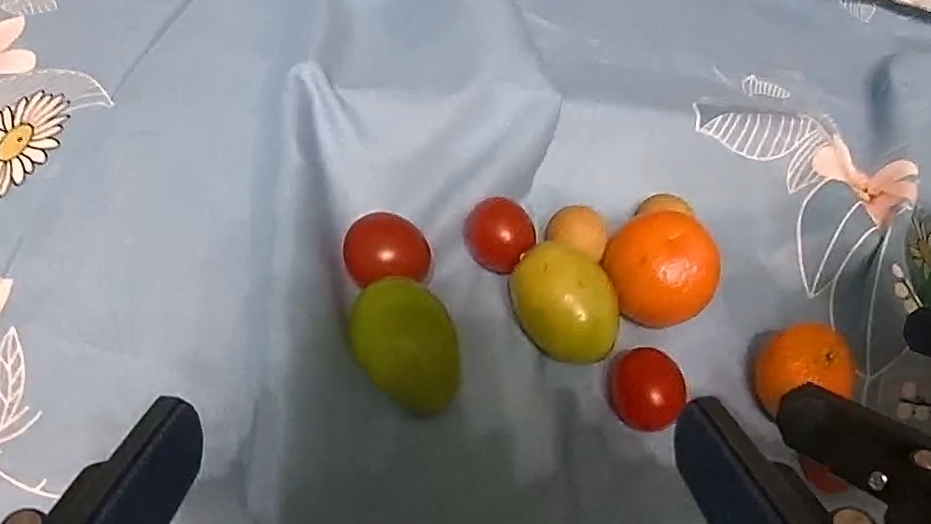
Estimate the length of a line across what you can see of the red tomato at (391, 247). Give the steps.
Actual size ~ 3.0 cm
Edge pixels: (342, 252), (428, 244)
Apparent size = sqrt((428 - 342)**2 + (252 - 244)**2) = 86 px
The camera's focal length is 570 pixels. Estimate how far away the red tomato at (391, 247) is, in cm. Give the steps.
Depth = focal length * actual size / apparent size = 570 * 3.0 / 86 = 19.9 cm
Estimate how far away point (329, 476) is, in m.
0.162
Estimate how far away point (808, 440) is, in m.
0.118
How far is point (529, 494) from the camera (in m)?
0.168
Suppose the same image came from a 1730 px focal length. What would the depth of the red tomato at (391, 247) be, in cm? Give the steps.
Depth = focal length * actual size / apparent size = 1730 * 3.0 / 86 = 60.3 cm
